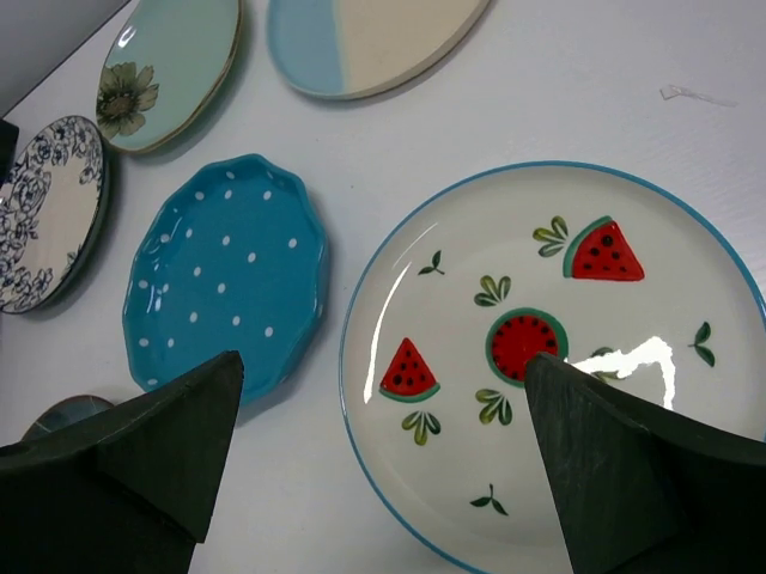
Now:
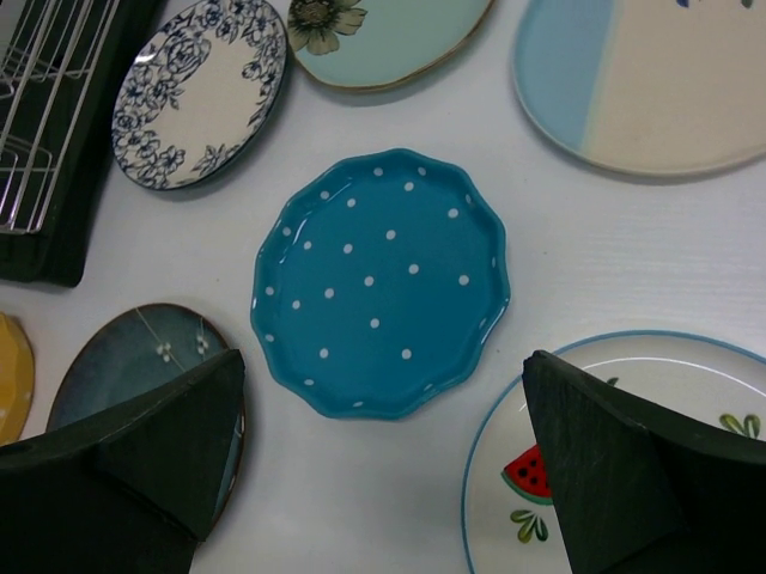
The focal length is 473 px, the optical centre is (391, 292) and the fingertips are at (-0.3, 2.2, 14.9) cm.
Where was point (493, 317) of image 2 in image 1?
[319, 255]
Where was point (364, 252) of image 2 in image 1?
[210, 267]
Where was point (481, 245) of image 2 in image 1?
[296, 206]
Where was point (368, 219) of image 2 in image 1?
[205, 238]
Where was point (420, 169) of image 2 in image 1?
[228, 173]
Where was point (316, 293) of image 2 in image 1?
[183, 323]
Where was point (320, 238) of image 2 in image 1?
[173, 276]
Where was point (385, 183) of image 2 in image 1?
[209, 201]
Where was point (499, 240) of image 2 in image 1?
[301, 193]
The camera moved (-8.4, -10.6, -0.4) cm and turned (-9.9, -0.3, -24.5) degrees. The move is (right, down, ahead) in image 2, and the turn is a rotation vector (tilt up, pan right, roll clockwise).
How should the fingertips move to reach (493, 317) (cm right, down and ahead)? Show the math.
Match in image 1: (319, 255)
Lens distortion: small
With the camera's turn undone = (319, 255) rotated by (9.9, 0.3, 24.5) degrees = (359, 146)
Shift in y = 146 - 317 = -171 px
Pixels from centre = 146 - 292 = -146 px
Depth = (focal length * move down - pixels from centre * move ahead) / shift = (473 * (-10.6) - (-146) * (-0.4)) / (-171) = (-5013.8 - 58.4) / (-171) = -5072.2 / (-171) = 29.7 cm
Right of the camera = (x - centre x) * depth / focal length = (493 - 391) * 29.7 / 473 = 6.4 cm
Down from the camera = (y - centre y) * depth / focal length = (317 - 292) * 29.7 / 473 = 1.6 cm
Offset = (right, down, depth) - fingertips = (6.4, 1.6, 29.7) - (-0.3, 2.2, 14.9) = (6.7, -0.6, 14.8) cm
Would closing now pinch that exact spot? no
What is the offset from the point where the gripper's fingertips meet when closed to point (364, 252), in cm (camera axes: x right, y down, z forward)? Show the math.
Match in image 1: (210, 267)
Lens distortion: small
With the camera's turn undone = (210, 267) rotated by (9.9, 0.3, 24.5) degrees = (251, 110)
Shift in y = 110 - 252 = -142 px
Pixels from centre = 110 - 292 = -182 px
Depth = (focal length * move down - pixels from centre * move ahead) / shift = (473 * (-10.6) - (-182) * (-0.4)) / (-142) = (-5013.8 - 72.8) / (-142) = -5086.6 / (-142) = 35.8 cm
Right of the camera = (x - centre x) * depth / focal length = (364 - 391) * 35.8 / 473 = -2.0 cm
Down from the camera = (y - centre y) * depth / focal length = (252 - 292) * 35.8 / 473 = -3.0 cm
Offset = (right, down, depth) - fingertips = (-2.0, -3.0, 35.8) - (-0.3, 2.2, 14.9) = (-1.7, -5.2, 20.9) cm
Would closing now pinch that exact spot? no
